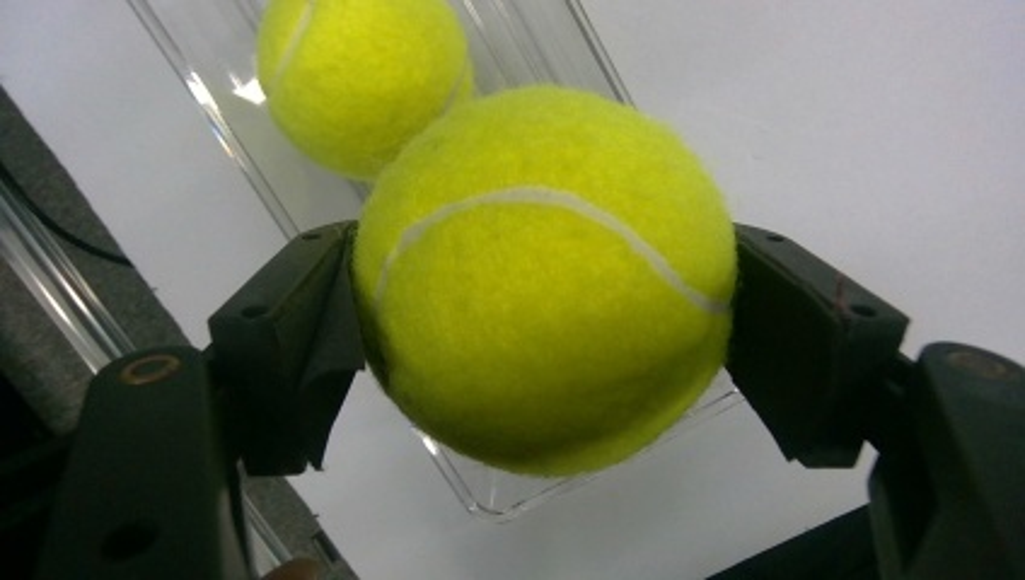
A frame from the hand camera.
Q1. Would the tennis ball at 545,254 make it through a 4 centimeters-wide passage?
A1. no

Q2. What's the camera's distance to the tennis ball at 545,254 (cm)?
A2. 7.7 centimeters or so.

